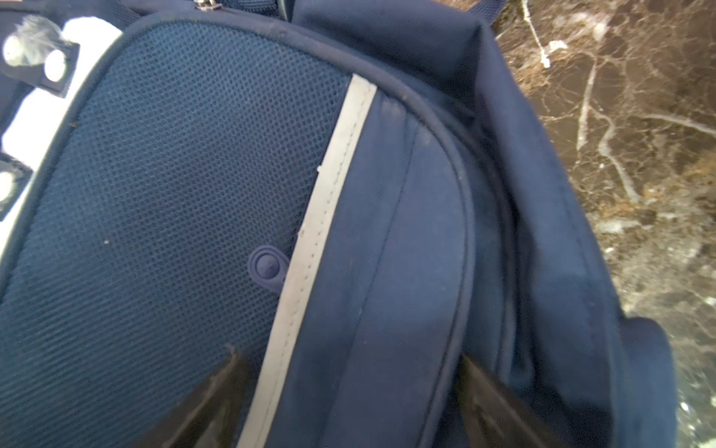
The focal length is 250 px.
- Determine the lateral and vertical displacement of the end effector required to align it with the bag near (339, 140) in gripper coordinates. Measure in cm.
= 0.2 left, 7.3 up
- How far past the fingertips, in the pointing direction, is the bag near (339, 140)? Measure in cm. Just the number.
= 2.9
